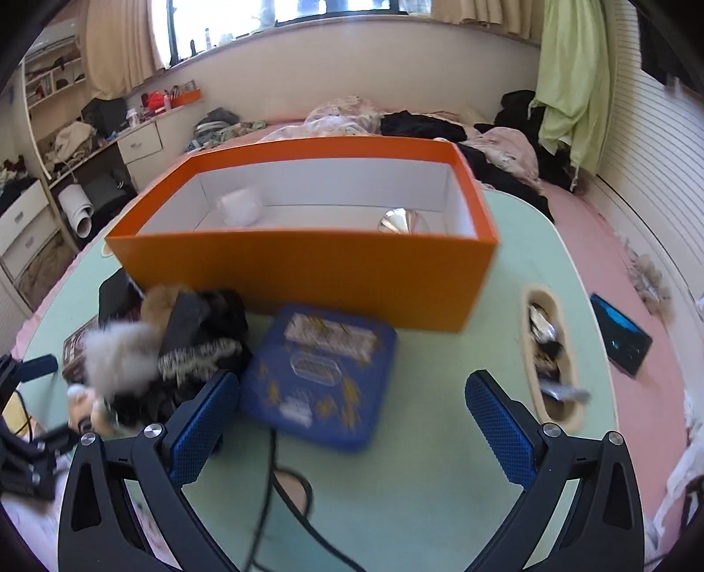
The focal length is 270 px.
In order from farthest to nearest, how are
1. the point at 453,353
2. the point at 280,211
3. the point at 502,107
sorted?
the point at 502,107
the point at 280,211
the point at 453,353

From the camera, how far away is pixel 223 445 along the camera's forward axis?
0.113 m

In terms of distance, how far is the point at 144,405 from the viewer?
9.7 cm

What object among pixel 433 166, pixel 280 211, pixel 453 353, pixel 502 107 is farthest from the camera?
pixel 502 107

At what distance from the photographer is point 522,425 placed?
0.064 m

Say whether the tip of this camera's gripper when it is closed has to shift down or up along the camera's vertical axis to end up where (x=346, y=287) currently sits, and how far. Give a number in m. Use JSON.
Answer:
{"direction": "up", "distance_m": 0.041}

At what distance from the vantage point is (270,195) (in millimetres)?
222

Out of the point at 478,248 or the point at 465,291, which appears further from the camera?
the point at 465,291

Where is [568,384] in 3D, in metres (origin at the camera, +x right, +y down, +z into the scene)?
(0.131, 0.053, 0.117)

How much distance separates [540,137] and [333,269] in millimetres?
966

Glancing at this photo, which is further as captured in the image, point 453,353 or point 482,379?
point 453,353

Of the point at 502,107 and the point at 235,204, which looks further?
the point at 502,107

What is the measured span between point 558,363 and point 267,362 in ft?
0.557

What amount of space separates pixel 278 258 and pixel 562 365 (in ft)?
0.577

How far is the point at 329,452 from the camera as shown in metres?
0.111

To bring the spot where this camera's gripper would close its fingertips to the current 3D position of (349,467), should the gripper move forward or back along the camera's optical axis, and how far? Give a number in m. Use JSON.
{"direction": "back", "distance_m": 0.023}

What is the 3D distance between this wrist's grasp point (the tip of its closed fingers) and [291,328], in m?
0.036

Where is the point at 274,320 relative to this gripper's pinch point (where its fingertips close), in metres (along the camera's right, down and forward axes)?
(-0.039, -0.024, 0.005)

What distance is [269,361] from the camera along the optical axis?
0.119 meters

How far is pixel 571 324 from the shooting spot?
142 millimetres

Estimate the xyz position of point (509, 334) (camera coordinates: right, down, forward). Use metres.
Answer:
(0.097, 0.023, 0.145)

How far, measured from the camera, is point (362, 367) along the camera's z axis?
11.7 centimetres

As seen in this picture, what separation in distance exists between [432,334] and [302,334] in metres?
0.073

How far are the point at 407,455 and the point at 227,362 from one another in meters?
0.092

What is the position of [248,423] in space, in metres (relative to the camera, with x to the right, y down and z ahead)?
(-0.051, 0.064, 0.121)

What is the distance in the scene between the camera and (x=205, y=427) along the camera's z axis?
0.076m

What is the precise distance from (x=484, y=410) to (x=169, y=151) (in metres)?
1.520
